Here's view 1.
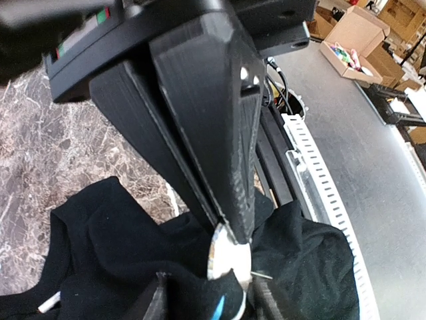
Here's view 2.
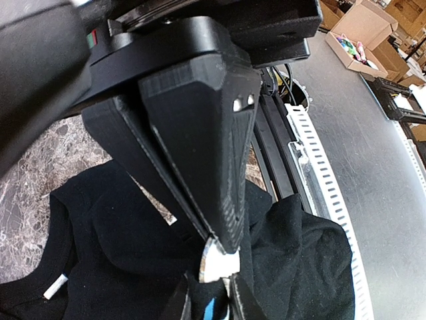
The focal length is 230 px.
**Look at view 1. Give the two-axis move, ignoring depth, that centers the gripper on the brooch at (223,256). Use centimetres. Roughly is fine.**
right 0 cm, up 2 cm

